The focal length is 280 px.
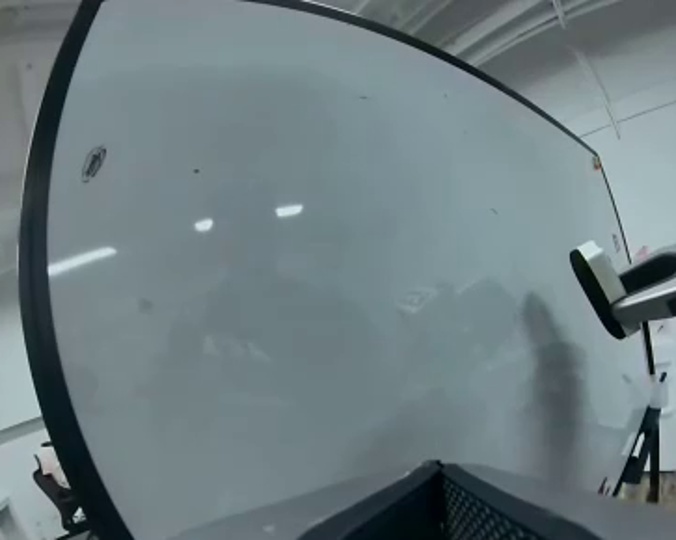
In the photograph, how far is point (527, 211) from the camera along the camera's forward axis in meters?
0.341

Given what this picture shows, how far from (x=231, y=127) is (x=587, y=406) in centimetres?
57.2

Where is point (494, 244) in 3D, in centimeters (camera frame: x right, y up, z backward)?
(17.0, 3.4, -28.3)

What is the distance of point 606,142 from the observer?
3.840 feet

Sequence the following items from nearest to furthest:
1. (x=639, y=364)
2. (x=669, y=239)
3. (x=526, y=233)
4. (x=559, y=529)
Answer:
(x=559, y=529)
(x=526, y=233)
(x=639, y=364)
(x=669, y=239)

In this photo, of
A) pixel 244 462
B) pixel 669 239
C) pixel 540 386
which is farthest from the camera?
pixel 669 239

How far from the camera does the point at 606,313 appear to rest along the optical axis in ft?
0.663

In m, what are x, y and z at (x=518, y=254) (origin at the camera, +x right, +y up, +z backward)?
(0.217, 0.027, -0.300)

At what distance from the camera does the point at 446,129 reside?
0.302 meters

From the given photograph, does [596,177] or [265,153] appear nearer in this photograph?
[265,153]

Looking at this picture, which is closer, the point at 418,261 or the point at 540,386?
the point at 418,261

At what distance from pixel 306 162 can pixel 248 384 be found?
15.4 centimetres

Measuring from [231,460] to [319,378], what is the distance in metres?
0.070

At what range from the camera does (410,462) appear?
173mm

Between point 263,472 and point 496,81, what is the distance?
2.046ft

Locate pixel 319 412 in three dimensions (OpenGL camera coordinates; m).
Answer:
(-0.015, -0.087, -0.165)

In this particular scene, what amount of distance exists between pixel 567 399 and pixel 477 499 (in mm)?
365

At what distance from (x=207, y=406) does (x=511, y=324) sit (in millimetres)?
284

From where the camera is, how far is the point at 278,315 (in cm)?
17.5

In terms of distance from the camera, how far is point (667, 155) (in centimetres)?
86.3

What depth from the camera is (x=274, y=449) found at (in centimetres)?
14.8

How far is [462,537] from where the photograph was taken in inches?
2.51

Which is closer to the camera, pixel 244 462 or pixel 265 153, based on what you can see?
pixel 244 462
